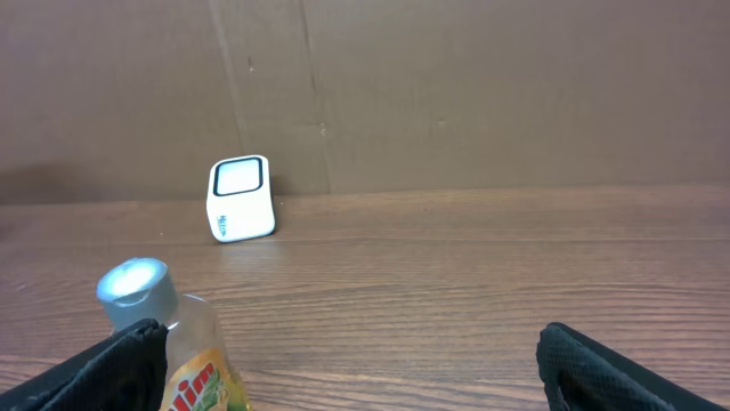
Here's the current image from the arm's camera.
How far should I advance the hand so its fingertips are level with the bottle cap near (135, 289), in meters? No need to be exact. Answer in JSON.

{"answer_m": 0.07}

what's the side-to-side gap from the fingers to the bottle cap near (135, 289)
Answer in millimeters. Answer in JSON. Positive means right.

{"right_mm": -112}

